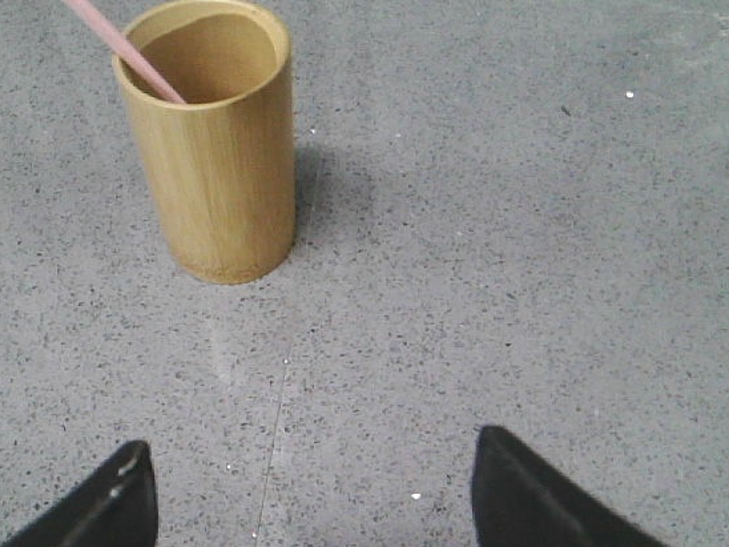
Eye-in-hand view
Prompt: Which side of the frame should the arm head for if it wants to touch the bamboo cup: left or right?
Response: Left

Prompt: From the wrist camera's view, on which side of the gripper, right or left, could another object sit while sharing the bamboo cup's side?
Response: Left

